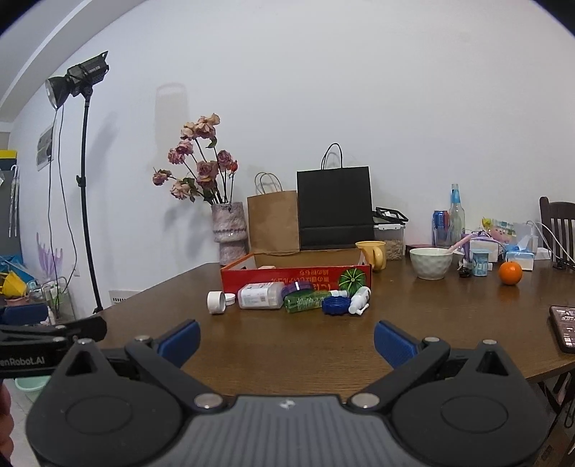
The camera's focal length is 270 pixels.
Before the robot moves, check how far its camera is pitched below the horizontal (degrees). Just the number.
5

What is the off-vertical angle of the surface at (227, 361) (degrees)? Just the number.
90

